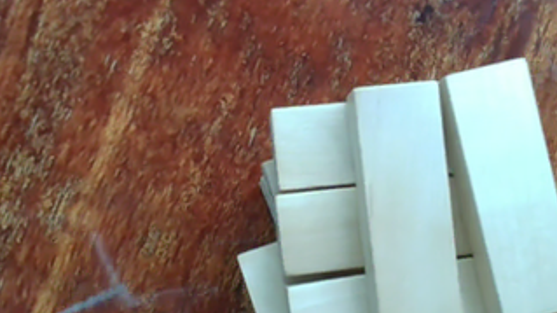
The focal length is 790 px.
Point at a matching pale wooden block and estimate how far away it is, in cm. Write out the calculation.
Pixel: (510, 212)
Edges: (460, 204), (555, 182)
Apparent size = sqrt((555 - 460)^2 + (204 - 182)^2) = 98 px
Physical size: about 2.8 cm
Depth = focal length * physical size / apparent size = 790 * 2.8 / 98 = 22.6 cm
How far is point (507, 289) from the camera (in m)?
0.230
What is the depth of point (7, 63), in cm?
31.1
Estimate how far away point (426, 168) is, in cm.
22.8
